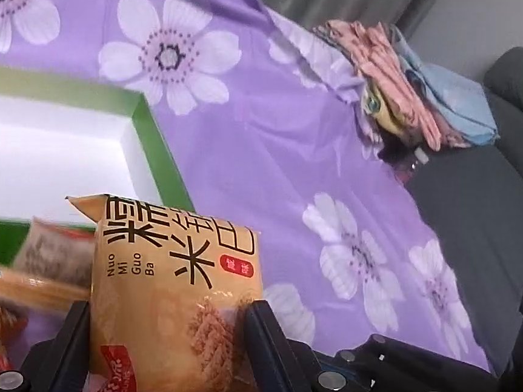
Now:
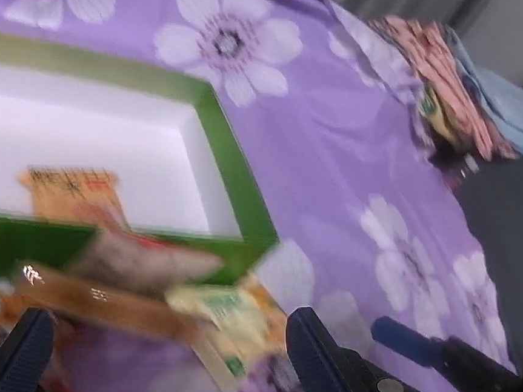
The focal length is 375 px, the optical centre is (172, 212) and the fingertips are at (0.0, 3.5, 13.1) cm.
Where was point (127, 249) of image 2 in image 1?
[56, 242]
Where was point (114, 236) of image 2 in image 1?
[45, 230]
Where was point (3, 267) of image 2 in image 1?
out of view
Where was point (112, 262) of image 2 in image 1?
[43, 254]
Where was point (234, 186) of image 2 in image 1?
[164, 187]
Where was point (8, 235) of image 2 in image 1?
out of view
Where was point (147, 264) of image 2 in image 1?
[75, 254]
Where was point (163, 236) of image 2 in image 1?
[90, 229]
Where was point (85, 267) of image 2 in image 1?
[22, 260]
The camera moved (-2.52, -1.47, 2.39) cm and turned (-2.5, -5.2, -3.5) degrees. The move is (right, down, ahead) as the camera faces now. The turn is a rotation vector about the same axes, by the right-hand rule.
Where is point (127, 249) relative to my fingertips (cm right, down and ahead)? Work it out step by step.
In image 1: (56, 242)
Lens distortion: too large to triangulate
Estimated depth ≈ 19.1 cm
Right of the camera = (x - centre x) * depth / focal length = (127 - 172) * 19.1 / 375 = -2.3 cm
Down from the camera = (y - centre y) * depth / focal length = (249 - 212) * 19.1 / 375 = 1.9 cm
Offset = (right, down, depth) - fingertips = (-2.3, 1.9, 19.1) - (0.0, 3.5, 13.1) = (-2.3, -1.6, 6.0) cm
Would the fingertips close on that exact spot? no
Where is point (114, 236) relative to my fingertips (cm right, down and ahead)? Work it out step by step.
In image 1: (45, 230)
Lens distortion: too large to triangulate
Estimated depth ≈ 18.6 cm
Right of the camera = (x - centre x) * depth / focal length = (114 - 172) * 18.6 / 375 = -2.9 cm
Down from the camera = (y - centre y) * depth / focal length = (236 - 212) * 18.6 / 375 = 1.2 cm
Offset = (right, down, depth) - fingertips = (-2.9, 1.2, 18.6) - (0.0, 3.5, 13.1) = (-2.9, -2.3, 5.5) cm
Would the fingertips close on that exact spot? no
